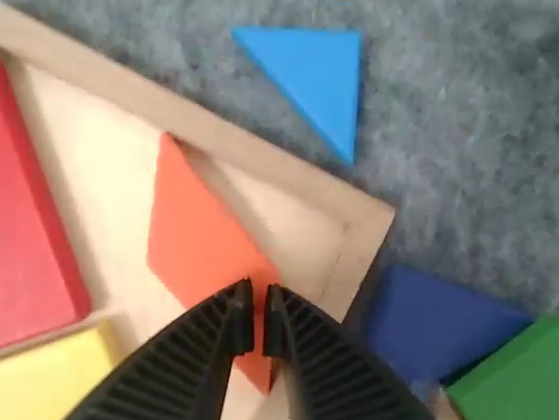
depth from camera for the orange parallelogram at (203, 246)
12.8 centimetres.

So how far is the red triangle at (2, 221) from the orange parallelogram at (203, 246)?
5.2 centimetres.

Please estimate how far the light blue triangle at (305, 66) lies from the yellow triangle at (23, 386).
11.3 centimetres.

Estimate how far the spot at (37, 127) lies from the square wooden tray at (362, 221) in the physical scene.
9.2 centimetres.

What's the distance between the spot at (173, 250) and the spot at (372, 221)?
5.5 centimetres.

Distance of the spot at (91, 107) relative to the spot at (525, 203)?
12.6 centimetres.

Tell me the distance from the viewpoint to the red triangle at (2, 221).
12.4 centimetres.

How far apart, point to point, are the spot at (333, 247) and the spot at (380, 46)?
5.8 centimetres.

